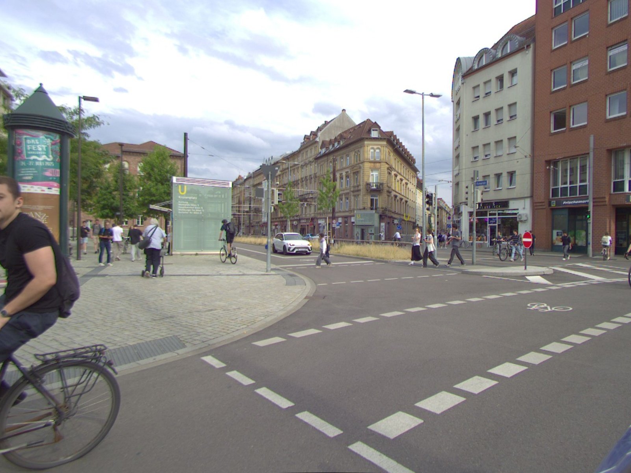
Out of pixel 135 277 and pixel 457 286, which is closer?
pixel 457 286

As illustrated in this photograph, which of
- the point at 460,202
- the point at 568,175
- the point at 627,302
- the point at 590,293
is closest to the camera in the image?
the point at 627,302

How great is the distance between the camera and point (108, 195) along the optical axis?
39948mm

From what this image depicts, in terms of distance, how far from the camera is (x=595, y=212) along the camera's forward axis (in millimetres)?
26896

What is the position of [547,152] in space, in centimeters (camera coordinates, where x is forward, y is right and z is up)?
(3111, 1884, 655)

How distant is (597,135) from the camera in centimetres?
2724

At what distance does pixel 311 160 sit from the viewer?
7896 cm

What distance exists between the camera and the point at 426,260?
16.7 m

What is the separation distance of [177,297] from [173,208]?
15153 mm

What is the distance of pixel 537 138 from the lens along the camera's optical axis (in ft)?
105

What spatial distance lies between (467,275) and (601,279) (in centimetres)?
392

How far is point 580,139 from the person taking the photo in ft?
93.6

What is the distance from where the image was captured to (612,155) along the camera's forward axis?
26.7 m

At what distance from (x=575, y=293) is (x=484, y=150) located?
1279 inches

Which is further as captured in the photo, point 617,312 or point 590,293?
point 590,293

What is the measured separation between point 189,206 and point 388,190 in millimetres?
41175

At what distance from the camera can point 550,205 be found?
31.2 meters

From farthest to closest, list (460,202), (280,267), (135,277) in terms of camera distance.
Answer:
(460,202) > (280,267) > (135,277)

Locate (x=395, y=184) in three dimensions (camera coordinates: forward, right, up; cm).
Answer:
(6696, 1378, 868)

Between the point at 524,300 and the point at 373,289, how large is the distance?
3.76 meters

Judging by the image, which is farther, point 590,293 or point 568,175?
point 568,175

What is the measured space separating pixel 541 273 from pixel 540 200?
70.6 feet

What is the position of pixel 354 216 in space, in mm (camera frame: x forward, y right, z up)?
(61797, 6216, 3092)
